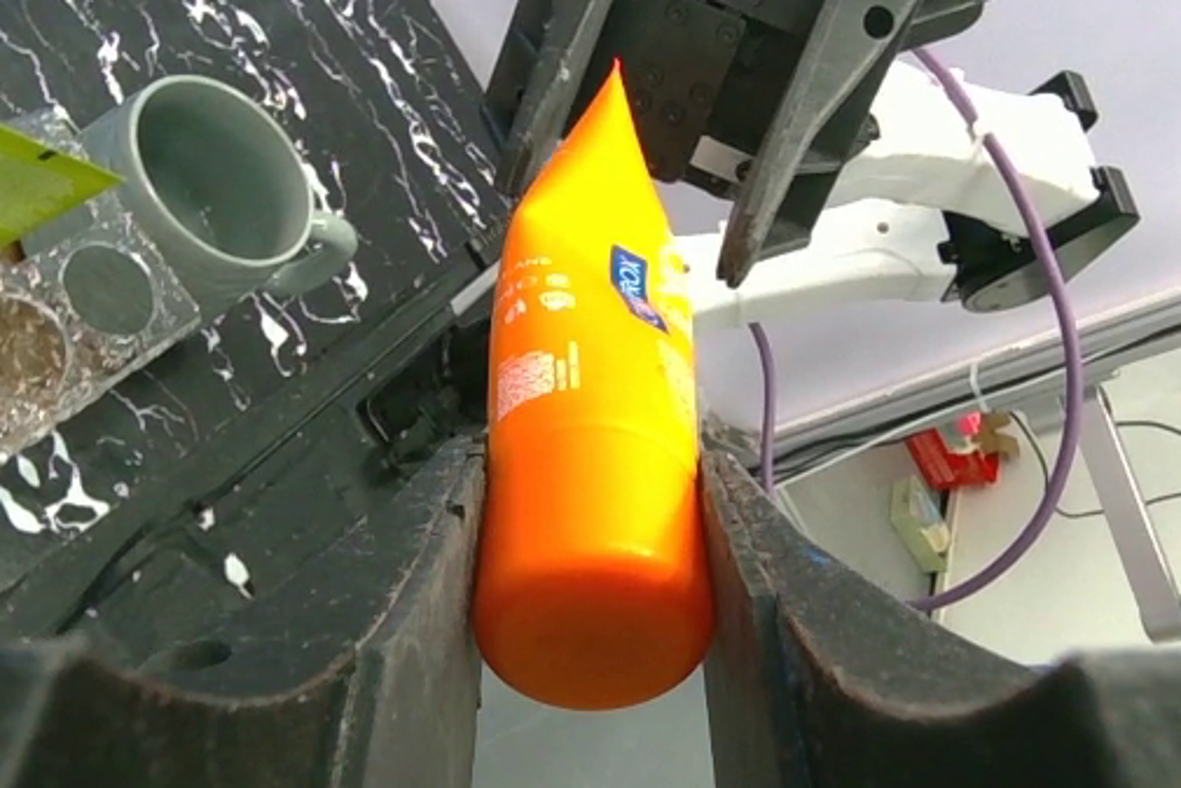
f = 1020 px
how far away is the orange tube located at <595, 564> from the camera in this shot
I'd estimate 11.3 cm.
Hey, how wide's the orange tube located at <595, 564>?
Just about 2.9 cm.
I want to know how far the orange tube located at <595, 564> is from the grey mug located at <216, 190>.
Around 44.3 cm.
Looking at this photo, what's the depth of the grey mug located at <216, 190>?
The grey mug located at <216, 190> sits about 49.9 cm away.
